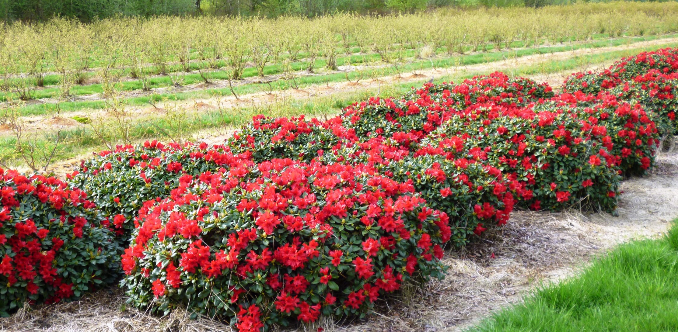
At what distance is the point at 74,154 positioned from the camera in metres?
6.21

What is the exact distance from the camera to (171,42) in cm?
1330

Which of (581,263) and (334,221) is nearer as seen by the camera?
(334,221)

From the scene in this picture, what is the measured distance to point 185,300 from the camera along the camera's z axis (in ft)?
9.07

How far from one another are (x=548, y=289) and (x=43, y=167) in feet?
17.7

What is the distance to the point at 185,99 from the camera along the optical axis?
9.92 meters

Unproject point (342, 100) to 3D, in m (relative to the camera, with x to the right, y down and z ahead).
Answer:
(0.06, -1.25, 9.19)

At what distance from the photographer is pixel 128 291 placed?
2.85 meters

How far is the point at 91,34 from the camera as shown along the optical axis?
578 inches

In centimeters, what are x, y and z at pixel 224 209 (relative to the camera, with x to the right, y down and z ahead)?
(-66, 25, 280)

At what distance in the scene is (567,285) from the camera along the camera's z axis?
113 inches

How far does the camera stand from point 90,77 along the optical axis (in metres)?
12.8

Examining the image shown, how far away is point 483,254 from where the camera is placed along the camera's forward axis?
3.87 meters

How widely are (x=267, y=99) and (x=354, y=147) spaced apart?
5.31m

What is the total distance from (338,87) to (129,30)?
729cm

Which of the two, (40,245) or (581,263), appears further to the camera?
(581,263)

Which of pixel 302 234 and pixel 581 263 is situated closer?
pixel 302 234

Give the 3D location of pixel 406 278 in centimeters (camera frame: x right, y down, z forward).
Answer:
(41, 68, 295)

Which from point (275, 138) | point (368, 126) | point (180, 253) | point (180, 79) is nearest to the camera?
point (180, 253)

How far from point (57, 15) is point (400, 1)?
21.6 meters

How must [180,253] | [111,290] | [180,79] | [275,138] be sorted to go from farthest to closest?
[180,79] → [275,138] → [111,290] → [180,253]

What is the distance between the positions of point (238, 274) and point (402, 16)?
20.8 meters

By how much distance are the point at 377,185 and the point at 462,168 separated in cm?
105
